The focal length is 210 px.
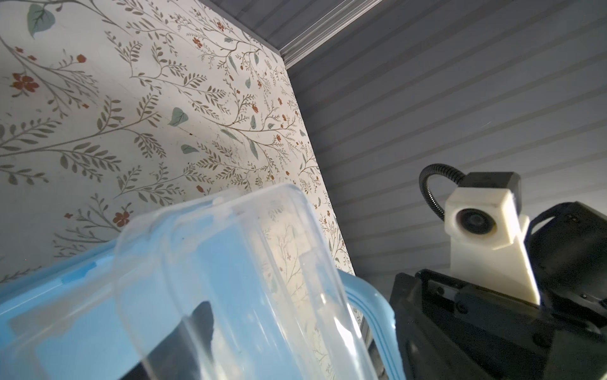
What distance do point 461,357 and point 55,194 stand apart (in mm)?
251

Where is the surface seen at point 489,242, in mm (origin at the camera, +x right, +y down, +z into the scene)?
(119, 31, 136)

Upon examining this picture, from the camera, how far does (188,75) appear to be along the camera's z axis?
295 millimetres

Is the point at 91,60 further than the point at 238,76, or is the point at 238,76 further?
the point at 238,76

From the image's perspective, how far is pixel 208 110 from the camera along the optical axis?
0.310 meters

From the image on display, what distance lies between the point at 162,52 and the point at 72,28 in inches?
3.39

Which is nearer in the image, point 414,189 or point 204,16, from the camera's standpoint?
point 204,16

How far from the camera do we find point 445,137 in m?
0.525

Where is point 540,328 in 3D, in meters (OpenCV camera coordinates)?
(0.139, 0.076, 0.124)

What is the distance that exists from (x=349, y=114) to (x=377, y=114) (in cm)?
7.6

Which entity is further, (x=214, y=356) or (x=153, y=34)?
(x=153, y=34)

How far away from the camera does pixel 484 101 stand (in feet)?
1.581

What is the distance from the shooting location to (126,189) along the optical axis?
0.196 metres

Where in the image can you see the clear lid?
(229, 250)

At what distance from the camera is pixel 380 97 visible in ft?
1.879

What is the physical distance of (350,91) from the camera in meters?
0.604

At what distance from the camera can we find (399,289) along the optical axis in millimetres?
175

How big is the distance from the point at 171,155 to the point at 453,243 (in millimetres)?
288
